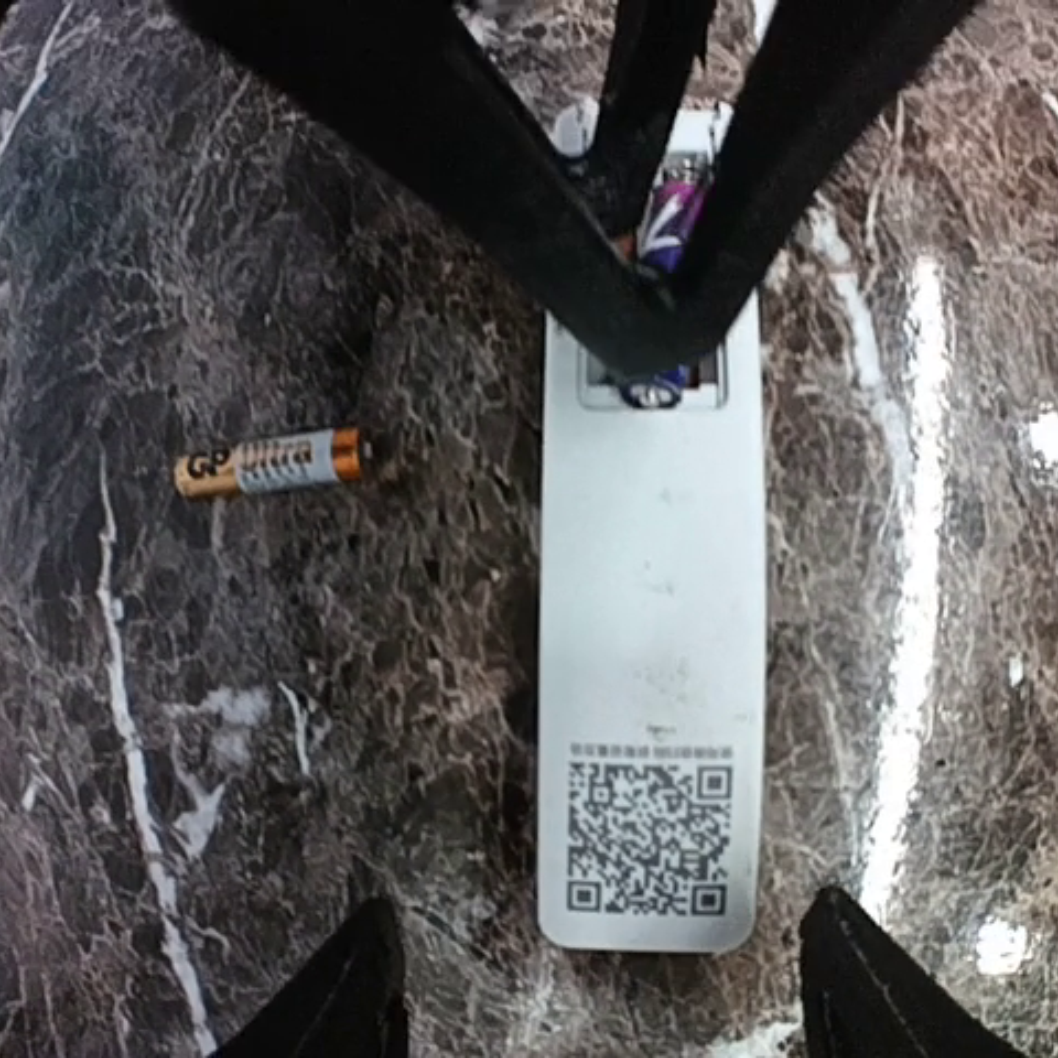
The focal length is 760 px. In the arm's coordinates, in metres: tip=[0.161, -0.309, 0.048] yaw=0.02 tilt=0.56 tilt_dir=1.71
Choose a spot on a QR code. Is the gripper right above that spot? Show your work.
QR code: at (646, 825)
Spot straight below the gripper: (613, 890)
Error right in the picture ~ 0.005 m
Error up in the picture ~ 0.011 m
Picture right, in the arm's axes = (cos(yaw), sin(yaw)) = (cos(0.02), sin(0.02)) = (1.000, 0.020)
Picture up, in the arm's axes = (-sin(yaw), cos(yaw)) = (-0.020, 1.000)
Move = error right * picture right + error up * picture up = 0.005 * (1.000, 0.020) + 0.011 * (-0.020, 1.000) = (0.005, 0.011) m
Target = tip + move = (0.161, -0.309) + (0.005, 0.011) = (0.166, -0.298) m
Distance to move = sqrt(0.005**2 + 0.011**2) = 0.012 m
Lined up (within 0.02 m)? 0.012 < 0.02, so yes
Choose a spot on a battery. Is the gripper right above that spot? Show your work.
Battery: at (325, 457)
Spot straight below the gripper: (613, 890)
Error right in the picture ~ -0.053 m
Error up in the picture ~ 0.074 m
Picture right, in the arm's axes = (cos(yaw), sin(yaw)) = (cos(0.02), sin(0.02)) = (1.000, 0.020)
Picture up, in the arm's axes = (-sin(yaw), cos(yaw)) = (-0.020, 1.000)
Move = error right * picture right + error up * picture up = -0.053 * (1.000, 0.020) + 0.074 * (-0.020, 1.000) = (-0.054, 0.073) m
Target = tip + move = (0.161, -0.309) + (-0.054, 0.073) = (0.107, -0.236) m
Distance to move = sqrt((-0.054)**2 + 0.073**2) = 0.091 m
Lined up (within 0.02 m)? 0.091 >= 0.02, so no
